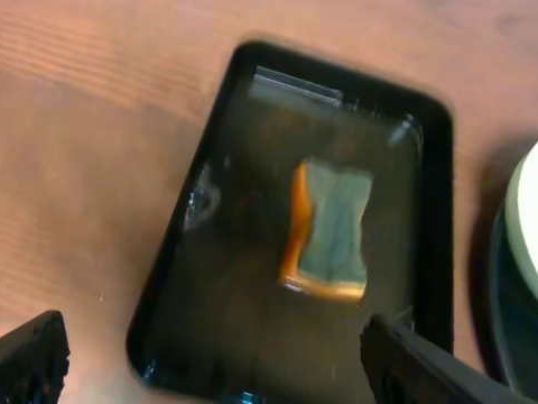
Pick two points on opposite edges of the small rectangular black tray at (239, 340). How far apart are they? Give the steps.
Real size ~ 20.1 cm
Edge pixels: (176, 204), (450, 290)
Size in the image = sqrt((450 - 176)**2 + (290 - 204)**2) = 287 px
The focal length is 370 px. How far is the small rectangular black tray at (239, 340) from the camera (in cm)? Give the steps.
Distance = focal length * real size / size in the image = 370 * 20.1 / 287 = 25.9 cm
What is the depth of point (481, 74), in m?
0.376
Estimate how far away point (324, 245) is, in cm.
24.3
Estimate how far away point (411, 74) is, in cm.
36.3
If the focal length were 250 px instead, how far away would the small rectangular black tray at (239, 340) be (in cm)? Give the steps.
Distance = focal length * real size / size in the image = 250 * 20.1 / 287 = 17.5 cm
